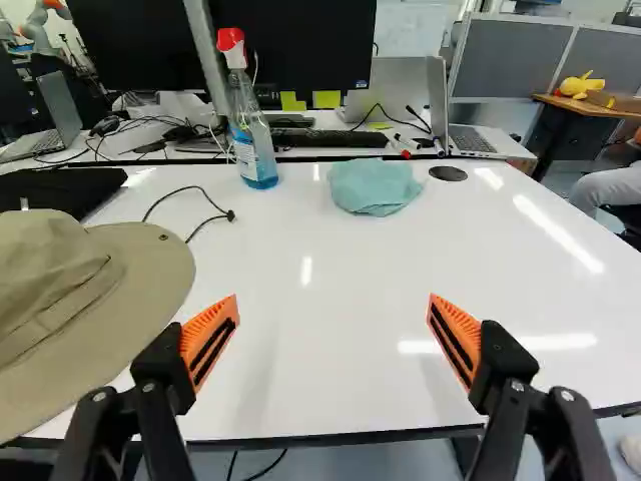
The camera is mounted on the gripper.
[request] Tell me the distance between the camera and the nearby bottle seen at x=251, y=129.
[reply] 409 millimeters.
[request] How much distance separates the camera from the towel seen at x=375, y=185?
[reply] 465 millimeters.
[request] Tell which is farther away: the spot at x=545, y=238 or the spot at x=551, y=325.
[reply] The spot at x=545, y=238.
[request] Give me the range from the camera to the spot at x=506, y=288.
[reply] 311 millimeters.
[request] Please tell me the depth of the spot at x=544, y=71 as seen from the camera.
[reply] 1826 millimeters.
[request] What's the distance to the spot at x=213, y=56 from the camera position?
[reply] 441 millimeters.
